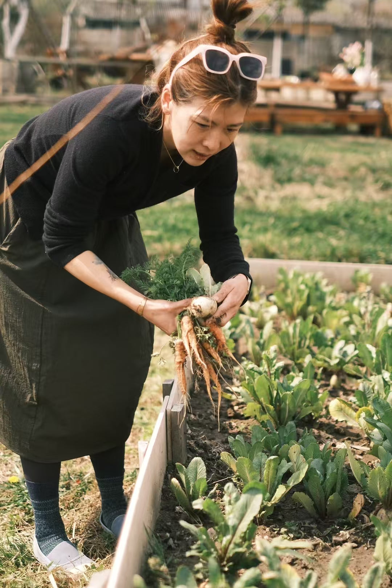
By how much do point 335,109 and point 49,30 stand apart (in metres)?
8.38

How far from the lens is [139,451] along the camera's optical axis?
7.13 ft

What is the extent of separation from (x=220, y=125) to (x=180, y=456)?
1214 millimetres

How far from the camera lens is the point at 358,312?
11.9 ft

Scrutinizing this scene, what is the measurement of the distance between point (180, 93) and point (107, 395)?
40.8 inches

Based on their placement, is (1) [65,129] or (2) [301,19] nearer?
(1) [65,129]

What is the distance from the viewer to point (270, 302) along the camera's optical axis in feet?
13.0

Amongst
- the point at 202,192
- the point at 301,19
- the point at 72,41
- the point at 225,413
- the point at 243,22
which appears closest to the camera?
the point at 202,192

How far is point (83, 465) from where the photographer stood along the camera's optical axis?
2820 millimetres

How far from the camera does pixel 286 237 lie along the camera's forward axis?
5559 mm

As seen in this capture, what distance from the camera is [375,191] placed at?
7656 mm

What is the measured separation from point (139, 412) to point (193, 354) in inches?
45.1

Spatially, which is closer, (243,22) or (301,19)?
(243,22)

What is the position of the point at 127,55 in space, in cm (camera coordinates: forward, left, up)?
(1215, 131, 454)

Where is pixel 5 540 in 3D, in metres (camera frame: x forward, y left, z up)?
(2.32, 0.69, -0.89)

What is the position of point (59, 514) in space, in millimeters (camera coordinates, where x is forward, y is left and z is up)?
(2256, 483, -778)

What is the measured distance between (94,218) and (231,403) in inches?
52.9

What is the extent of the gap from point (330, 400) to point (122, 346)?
46.6 inches

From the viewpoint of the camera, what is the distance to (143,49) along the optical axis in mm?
14359

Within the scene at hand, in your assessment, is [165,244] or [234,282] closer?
[234,282]

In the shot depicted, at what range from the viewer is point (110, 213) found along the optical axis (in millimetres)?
2059

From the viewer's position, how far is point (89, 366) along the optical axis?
2.14 metres

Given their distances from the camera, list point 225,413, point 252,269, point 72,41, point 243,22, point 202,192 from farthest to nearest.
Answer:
point 72,41, point 243,22, point 252,269, point 225,413, point 202,192
